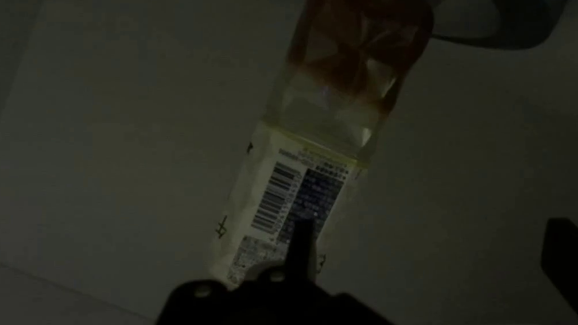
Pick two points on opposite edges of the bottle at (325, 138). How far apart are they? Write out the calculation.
Physical size ≈ 5.9 cm
Edge pixels: (262, 114), (371, 156)
Apparent size = √((371 - 262)² + (156 - 114)²) = 117 px
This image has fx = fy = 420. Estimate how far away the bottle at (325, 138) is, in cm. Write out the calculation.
Distance = focal length × physical size / apparent size = 420 × 5.9 / 117 = 21.2 cm
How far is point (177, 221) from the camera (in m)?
0.397
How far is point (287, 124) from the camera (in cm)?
20.6
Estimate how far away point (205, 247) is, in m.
0.406
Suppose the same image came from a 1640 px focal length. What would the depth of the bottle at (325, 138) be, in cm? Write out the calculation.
Distance = focal length × physical size / apparent size = 1640 × 5.9 / 117 = 82.7 cm
